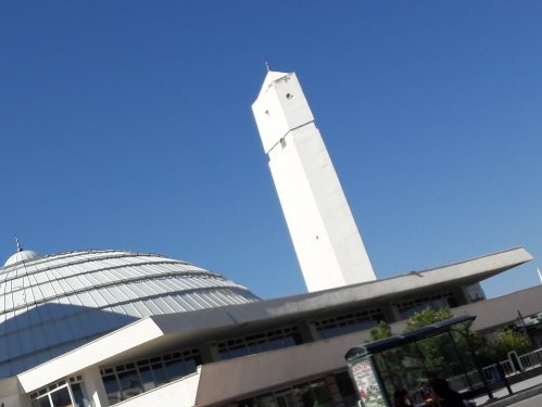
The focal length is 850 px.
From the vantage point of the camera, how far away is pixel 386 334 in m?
42.8

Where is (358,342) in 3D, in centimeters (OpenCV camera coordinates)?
(471, 757, 4669)

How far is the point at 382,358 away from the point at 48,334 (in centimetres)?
2538

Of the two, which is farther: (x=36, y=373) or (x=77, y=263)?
(x=77, y=263)

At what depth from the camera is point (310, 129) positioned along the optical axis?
2454 inches

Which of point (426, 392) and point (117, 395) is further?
point (117, 395)

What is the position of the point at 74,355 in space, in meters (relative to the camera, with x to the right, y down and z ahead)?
(-9.53, 7.40, 40.25)

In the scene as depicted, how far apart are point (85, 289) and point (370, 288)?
57.1ft

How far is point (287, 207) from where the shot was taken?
209 feet

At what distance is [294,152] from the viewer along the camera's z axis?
203ft

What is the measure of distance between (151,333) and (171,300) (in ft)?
43.9

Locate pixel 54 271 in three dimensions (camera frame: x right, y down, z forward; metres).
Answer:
(-14.67, 4.64, 56.48)

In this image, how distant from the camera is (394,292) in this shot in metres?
52.3

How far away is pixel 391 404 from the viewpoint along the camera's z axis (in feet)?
89.3

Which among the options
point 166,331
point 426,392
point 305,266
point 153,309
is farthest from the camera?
point 305,266

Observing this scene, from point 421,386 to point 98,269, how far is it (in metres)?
32.0

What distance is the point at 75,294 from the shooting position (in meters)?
51.4

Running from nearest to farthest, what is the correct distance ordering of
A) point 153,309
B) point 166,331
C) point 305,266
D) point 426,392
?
point 426,392 < point 166,331 < point 153,309 < point 305,266

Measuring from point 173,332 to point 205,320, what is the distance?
2.60 metres

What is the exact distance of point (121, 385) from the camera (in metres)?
41.1

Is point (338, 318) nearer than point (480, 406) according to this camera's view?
No

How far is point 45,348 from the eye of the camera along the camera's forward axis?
45.7 m

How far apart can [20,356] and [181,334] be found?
1153 cm
